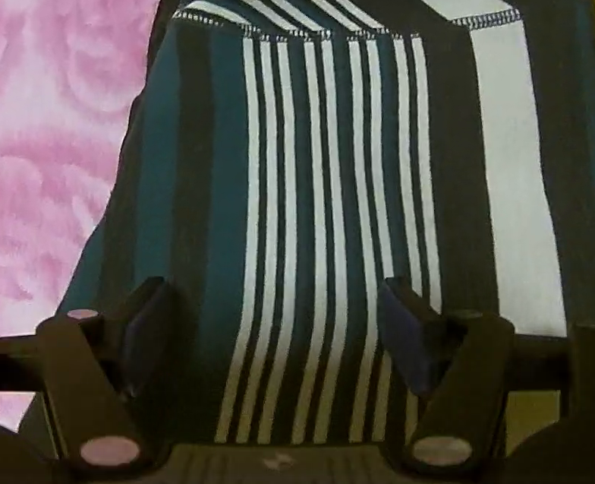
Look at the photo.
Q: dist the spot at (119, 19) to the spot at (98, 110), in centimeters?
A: 4.5 centimeters.
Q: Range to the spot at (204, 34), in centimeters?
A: 18.5 centimeters.
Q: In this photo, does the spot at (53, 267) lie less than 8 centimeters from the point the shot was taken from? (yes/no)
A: No.
